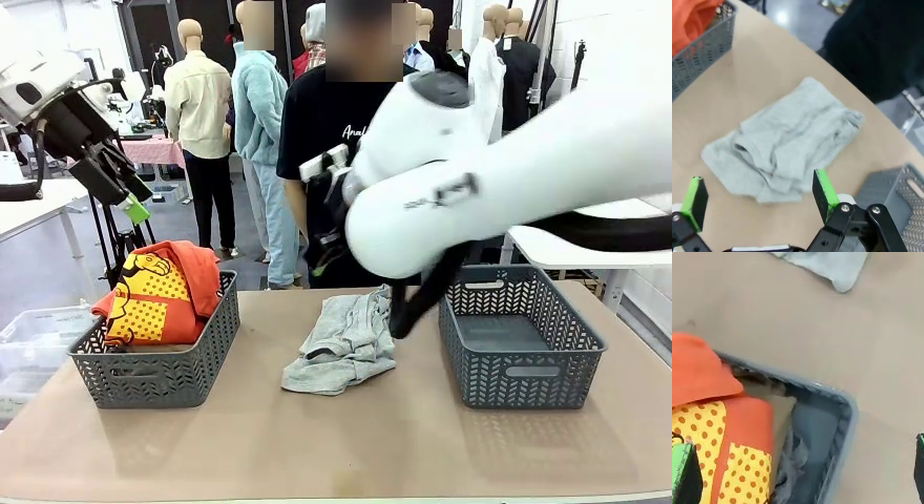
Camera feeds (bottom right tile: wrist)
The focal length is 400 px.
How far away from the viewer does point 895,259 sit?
513mm

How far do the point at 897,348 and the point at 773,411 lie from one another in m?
0.19

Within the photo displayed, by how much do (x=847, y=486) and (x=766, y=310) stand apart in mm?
257

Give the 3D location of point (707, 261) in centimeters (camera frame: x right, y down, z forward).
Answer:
(-12.7, -16.2, 53.5)

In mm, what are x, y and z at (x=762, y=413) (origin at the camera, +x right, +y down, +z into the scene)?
(-36, 36, 401)

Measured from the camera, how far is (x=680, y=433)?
0.32m

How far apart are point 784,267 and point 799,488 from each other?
11.59 inches

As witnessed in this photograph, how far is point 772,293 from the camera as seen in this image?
0.53 m

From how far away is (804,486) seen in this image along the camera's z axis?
0.51m

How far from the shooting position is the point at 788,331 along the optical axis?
523 mm

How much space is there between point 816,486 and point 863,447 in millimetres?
80

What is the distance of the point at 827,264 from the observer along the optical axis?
19.48 inches

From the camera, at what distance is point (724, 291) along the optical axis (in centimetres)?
53.2

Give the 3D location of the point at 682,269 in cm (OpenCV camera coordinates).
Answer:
(-16.5, -15.2, 53.8)

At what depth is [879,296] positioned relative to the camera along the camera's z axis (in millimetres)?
514

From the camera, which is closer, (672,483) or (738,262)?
(672,483)

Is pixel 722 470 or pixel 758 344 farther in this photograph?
pixel 758 344

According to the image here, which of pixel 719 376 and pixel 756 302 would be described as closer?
pixel 719 376

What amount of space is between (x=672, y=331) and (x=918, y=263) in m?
0.35

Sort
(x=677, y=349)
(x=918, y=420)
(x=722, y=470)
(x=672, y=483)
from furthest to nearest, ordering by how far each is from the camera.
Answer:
(x=918, y=420) → (x=722, y=470) → (x=677, y=349) → (x=672, y=483)

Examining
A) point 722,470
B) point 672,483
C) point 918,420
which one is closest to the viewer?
point 672,483

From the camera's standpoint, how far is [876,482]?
51.0cm

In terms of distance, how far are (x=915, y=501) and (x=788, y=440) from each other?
19.3 centimetres
